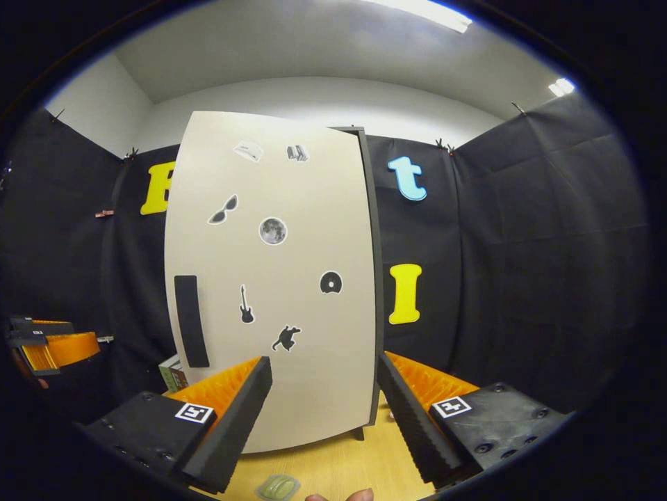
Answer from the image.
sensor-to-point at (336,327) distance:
35.4 centimetres
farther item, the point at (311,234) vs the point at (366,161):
the point at (366,161)
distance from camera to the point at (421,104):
113.6 centimetres
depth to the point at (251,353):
28.5 centimetres
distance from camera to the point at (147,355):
49.7 centimetres
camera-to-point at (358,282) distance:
38.0 centimetres
